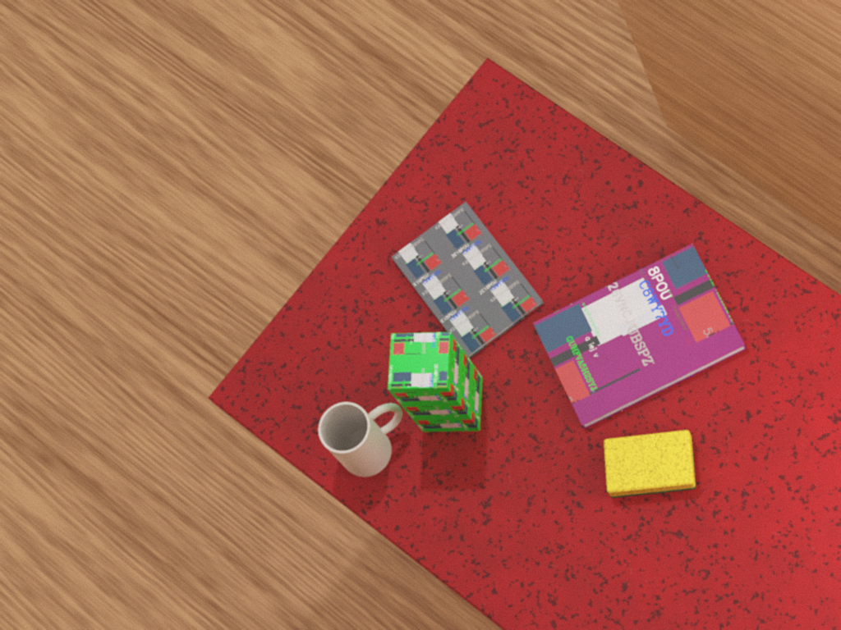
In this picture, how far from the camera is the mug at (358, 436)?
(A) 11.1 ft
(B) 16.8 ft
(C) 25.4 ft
(A)
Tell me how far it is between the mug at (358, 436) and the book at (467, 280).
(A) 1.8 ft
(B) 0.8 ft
(B)
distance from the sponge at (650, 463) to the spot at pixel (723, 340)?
0.6 ft
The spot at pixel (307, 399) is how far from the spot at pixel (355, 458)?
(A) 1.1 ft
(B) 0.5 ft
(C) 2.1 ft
(B)
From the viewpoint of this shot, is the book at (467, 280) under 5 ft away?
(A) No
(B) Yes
(A)
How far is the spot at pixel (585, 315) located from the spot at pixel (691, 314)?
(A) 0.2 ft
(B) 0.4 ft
(B)
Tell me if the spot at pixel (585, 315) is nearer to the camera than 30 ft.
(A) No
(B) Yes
(B)
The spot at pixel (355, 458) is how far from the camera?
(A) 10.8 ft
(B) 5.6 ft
(A)
